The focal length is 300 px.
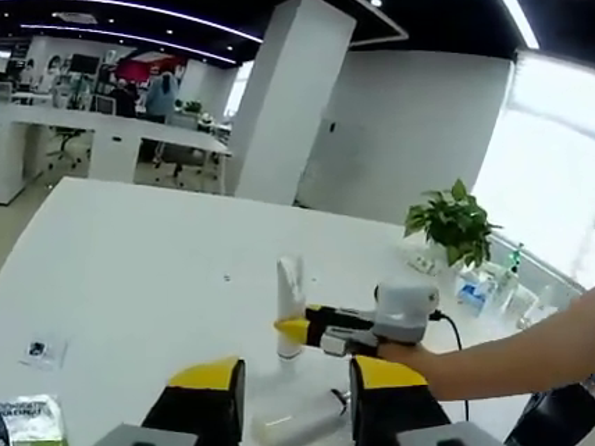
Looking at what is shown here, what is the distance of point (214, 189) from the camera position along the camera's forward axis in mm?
3435

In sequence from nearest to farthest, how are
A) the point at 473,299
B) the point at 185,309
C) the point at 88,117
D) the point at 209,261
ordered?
the point at 185,309, the point at 209,261, the point at 473,299, the point at 88,117

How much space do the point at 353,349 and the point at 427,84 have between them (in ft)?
10.499

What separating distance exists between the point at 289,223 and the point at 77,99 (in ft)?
16.559

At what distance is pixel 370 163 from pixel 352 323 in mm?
3150

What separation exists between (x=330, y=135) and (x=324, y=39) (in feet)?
4.859

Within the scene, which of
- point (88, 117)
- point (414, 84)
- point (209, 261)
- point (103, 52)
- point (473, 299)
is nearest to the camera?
point (209, 261)

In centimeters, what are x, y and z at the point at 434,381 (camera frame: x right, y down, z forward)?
(15.5, 17.7, 27.0)

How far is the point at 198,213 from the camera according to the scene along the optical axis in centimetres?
89.4

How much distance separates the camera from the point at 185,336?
16.16 inches

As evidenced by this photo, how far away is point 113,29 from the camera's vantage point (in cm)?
418.6

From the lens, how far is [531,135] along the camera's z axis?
1826 millimetres

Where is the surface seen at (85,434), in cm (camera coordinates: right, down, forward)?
(-22.9, 22.9, 19.1)

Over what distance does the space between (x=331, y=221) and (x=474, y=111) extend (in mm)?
2076

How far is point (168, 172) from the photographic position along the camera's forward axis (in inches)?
133.30

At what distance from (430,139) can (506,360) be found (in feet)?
9.372

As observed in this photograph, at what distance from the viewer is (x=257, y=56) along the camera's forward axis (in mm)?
2886

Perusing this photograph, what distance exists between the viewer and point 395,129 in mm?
3039

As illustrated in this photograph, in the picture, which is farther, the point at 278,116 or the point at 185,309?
the point at 278,116

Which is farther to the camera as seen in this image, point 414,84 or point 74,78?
point 74,78

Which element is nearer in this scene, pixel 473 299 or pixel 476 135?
pixel 473 299

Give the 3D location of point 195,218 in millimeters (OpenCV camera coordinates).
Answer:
(-309, -13, 853)

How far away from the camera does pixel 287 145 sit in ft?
9.572
